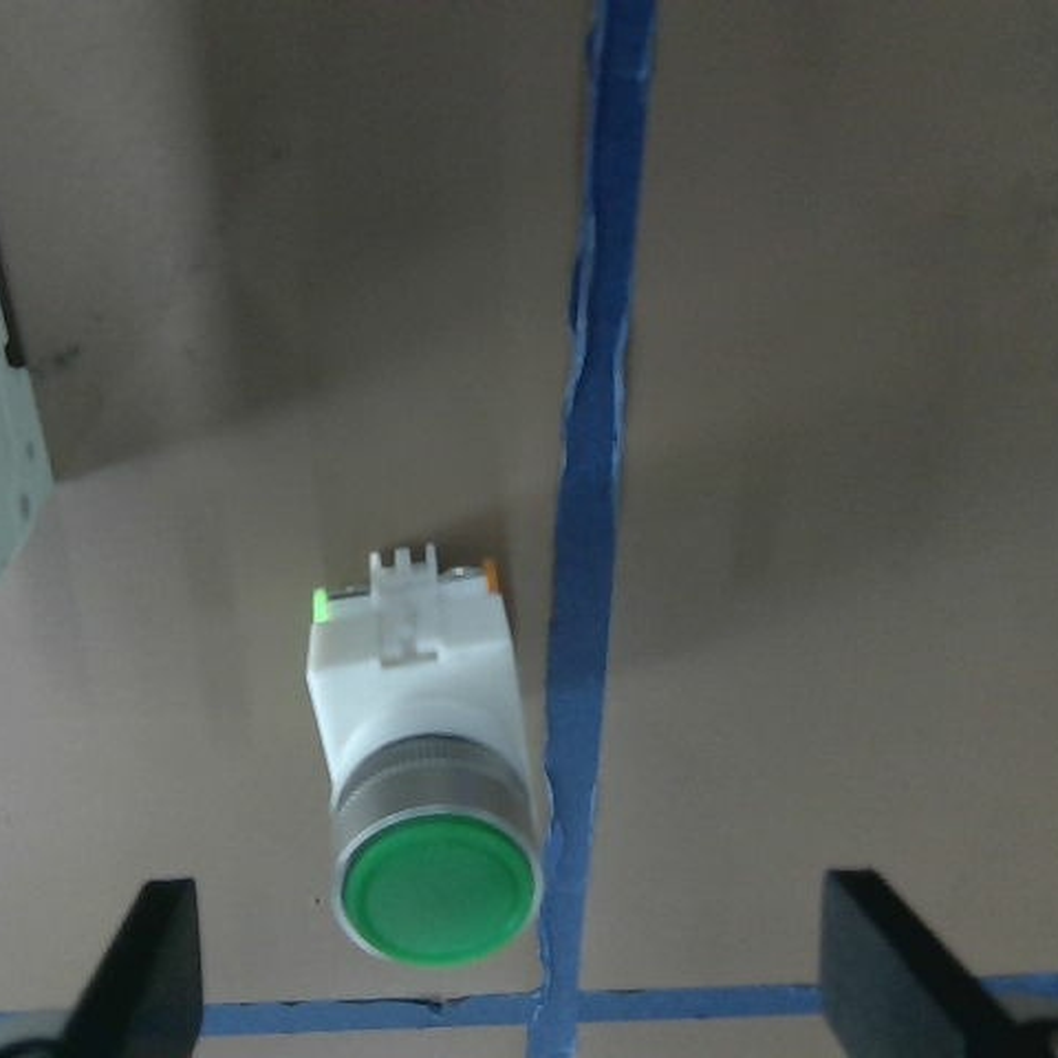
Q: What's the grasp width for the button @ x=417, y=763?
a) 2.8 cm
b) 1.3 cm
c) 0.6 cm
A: a
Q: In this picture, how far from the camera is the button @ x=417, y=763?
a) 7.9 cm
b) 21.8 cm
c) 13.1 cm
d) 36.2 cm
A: c
